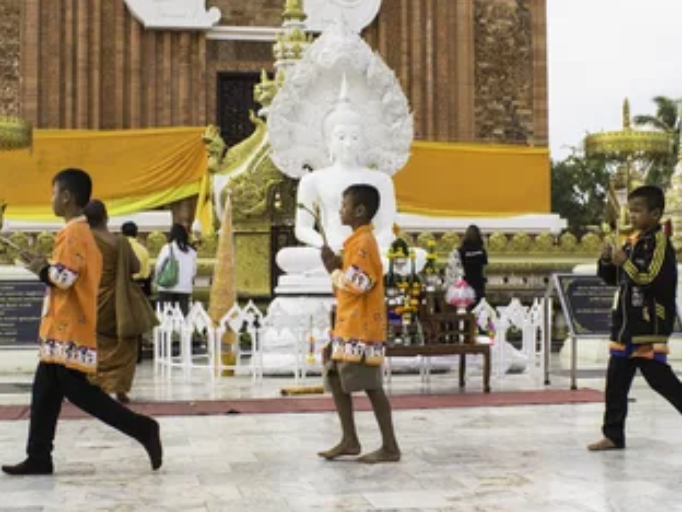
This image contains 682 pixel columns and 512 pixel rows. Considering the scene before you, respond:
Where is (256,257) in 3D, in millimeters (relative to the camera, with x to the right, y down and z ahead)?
(-904, 13, 12959)

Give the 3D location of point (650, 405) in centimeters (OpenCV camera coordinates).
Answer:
(221, 107, 861)

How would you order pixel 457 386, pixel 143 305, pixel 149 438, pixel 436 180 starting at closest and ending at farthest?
pixel 149 438
pixel 143 305
pixel 457 386
pixel 436 180

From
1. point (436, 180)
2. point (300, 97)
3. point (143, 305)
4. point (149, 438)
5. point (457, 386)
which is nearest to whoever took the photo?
point (149, 438)

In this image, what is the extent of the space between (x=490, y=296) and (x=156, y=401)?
7.26m

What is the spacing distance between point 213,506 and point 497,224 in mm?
17126

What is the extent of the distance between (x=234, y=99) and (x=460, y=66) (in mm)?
4379

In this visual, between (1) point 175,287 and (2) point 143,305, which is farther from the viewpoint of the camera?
(1) point 175,287

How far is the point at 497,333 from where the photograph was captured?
10.9 m

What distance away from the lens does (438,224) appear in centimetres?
2088

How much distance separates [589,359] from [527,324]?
1.77m

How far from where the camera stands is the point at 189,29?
21897mm

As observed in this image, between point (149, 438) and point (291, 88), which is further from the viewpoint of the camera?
point (291, 88)

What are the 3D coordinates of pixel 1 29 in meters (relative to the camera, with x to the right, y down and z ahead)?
(-6.05, -4.02, 21.54)

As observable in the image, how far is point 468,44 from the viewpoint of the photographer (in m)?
23.3

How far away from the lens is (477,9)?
23.3 metres

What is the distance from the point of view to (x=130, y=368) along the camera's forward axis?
8198 millimetres

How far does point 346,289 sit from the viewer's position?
586 cm

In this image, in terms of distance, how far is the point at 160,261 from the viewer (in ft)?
39.2

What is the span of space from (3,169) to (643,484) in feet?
55.4

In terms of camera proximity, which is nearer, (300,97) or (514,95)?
(300,97)

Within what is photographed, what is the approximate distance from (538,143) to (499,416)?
16.2 metres

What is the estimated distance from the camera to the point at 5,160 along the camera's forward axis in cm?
2042
